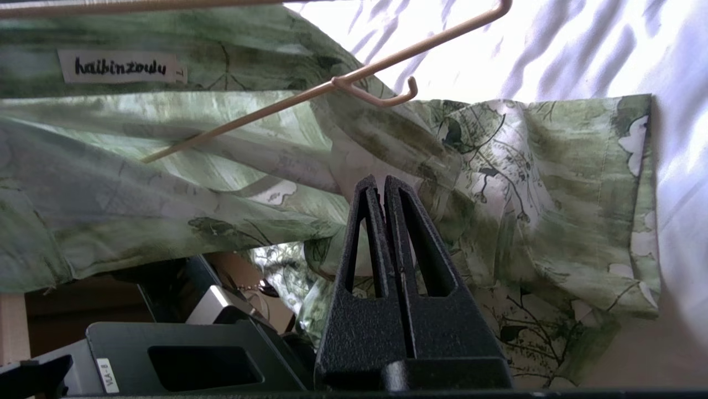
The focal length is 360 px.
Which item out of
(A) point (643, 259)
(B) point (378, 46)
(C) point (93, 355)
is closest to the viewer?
(A) point (643, 259)

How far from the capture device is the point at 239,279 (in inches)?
27.29

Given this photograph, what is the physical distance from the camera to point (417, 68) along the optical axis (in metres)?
0.419

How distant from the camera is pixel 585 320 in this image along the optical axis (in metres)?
0.274

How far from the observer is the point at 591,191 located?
0.281 meters

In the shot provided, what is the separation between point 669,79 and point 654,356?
0.204m

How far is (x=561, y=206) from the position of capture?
28.6cm

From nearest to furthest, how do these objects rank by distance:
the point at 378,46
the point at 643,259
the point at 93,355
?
the point at 643,259, the point at 93,355, the point at 378,46

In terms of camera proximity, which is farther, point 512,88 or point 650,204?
point 512,88

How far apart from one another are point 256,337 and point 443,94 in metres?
0.440

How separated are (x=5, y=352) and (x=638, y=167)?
150.0 cm

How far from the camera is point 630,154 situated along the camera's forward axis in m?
0.271

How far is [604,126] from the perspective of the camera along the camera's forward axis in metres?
0.283

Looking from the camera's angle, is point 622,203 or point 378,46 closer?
point 622,203

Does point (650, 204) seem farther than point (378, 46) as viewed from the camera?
No

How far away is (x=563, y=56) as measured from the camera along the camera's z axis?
313 mm

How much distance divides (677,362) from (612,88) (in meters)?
0.209

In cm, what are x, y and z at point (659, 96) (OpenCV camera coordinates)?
(23.1, -8.0, 26.8)

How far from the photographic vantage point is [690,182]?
0.818 feet

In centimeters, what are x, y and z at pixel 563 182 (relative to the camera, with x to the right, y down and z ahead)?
(17.0, -1.5, 28.9)

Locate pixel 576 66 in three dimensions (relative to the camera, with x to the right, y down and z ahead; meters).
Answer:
(0.192, -0.117, 0.306)

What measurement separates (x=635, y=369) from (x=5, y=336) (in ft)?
4.966

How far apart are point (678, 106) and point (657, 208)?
0.077 meters
